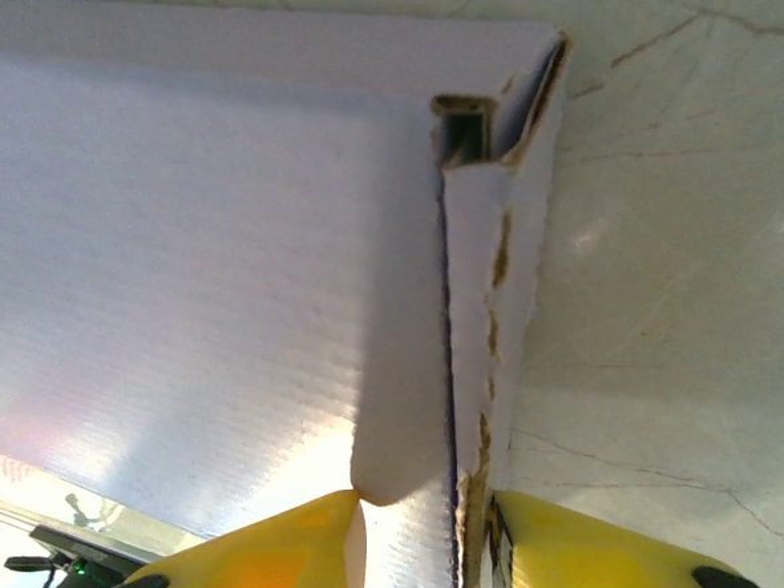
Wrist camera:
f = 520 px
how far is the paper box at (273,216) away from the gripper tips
5.9 centimetres
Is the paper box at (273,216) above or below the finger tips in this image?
above
